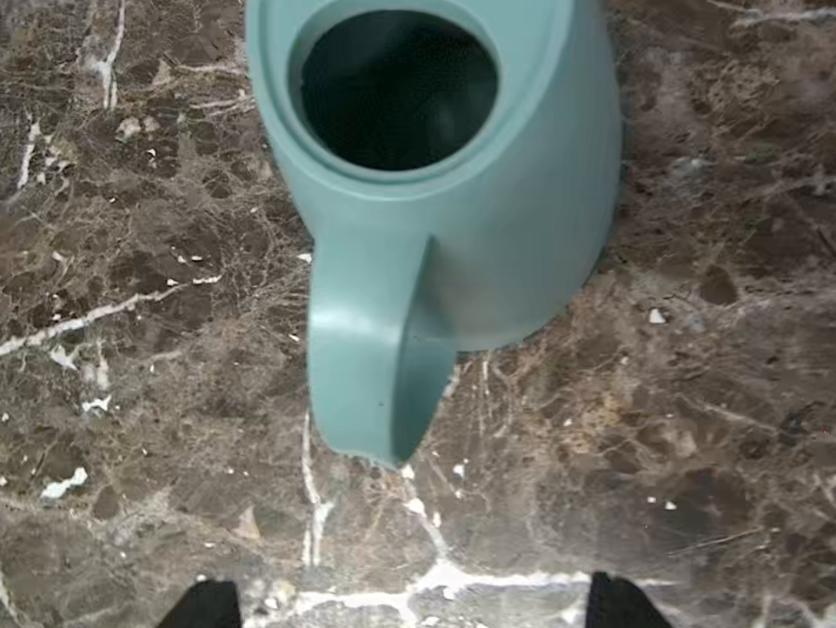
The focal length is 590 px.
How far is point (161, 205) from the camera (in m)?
0.336
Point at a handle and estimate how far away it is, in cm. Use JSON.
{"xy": [380, 348], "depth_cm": 14.5}
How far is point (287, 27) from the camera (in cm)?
14.7
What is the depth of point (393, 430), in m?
0.160
